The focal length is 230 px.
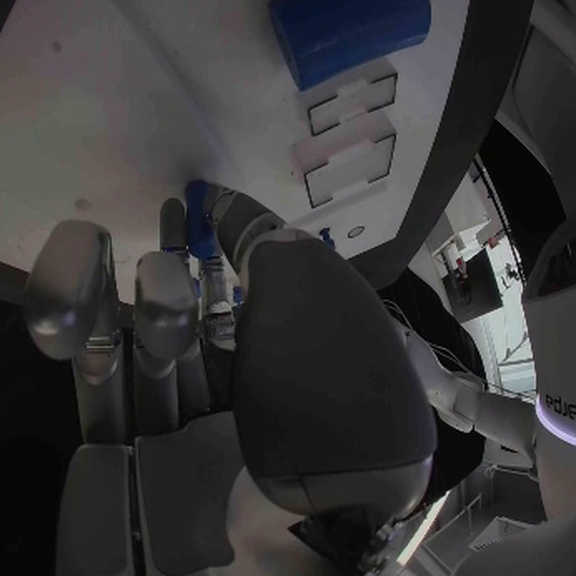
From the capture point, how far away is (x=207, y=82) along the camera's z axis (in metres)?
0.082

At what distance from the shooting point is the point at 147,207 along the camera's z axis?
0.378 ft

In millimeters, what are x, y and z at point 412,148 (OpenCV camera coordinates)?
(113, -95, 171)

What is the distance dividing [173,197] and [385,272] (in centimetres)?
52.7

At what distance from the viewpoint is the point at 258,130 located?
117mm

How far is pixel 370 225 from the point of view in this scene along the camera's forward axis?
0.268 m

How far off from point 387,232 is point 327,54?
11.16 inches

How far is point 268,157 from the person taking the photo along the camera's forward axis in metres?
0.137

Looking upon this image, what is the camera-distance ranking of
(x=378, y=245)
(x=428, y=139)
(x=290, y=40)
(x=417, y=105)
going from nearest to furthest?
(x=290, y=40), (x=417, y=105), (x=428, y=139), (x=378, y=245)

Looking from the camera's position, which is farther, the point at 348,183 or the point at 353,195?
the point at 353,195

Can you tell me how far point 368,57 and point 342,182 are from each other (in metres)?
0.088

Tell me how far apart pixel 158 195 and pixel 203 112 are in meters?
0.048

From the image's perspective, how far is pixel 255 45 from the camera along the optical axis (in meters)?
0.076

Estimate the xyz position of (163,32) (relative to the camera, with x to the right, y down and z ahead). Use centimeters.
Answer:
(-4.4, -8.1, 5.6)

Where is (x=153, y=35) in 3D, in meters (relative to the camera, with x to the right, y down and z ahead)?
(-0.048, -0.080, 0.055)

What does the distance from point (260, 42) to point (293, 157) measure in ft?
0.235

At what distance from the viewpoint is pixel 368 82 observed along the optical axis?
0.317ft

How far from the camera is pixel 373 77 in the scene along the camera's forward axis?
95mm

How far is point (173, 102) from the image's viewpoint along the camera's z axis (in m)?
0.074

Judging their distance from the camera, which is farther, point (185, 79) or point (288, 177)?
point (288, 177)

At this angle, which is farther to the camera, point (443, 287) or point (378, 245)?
point (443, 287)

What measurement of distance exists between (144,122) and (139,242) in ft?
0.289

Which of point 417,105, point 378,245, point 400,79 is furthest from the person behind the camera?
point 378,245
